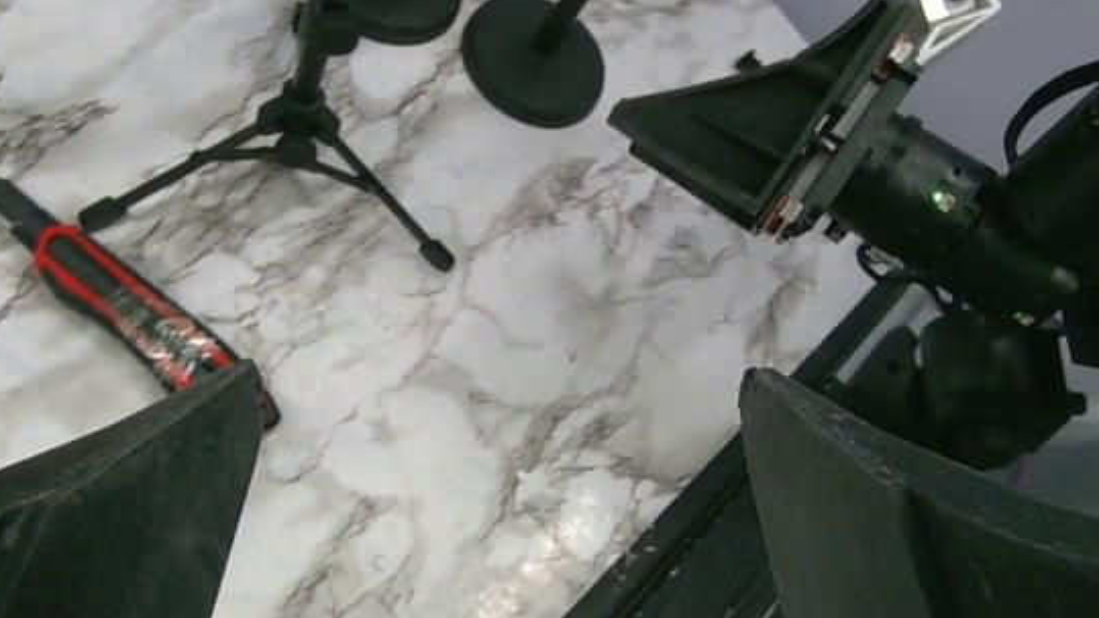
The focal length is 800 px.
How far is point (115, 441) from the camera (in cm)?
10.4
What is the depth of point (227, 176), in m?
0.457
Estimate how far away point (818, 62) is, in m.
0.325
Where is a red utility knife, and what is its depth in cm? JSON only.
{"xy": [141, 323], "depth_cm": 39.0}
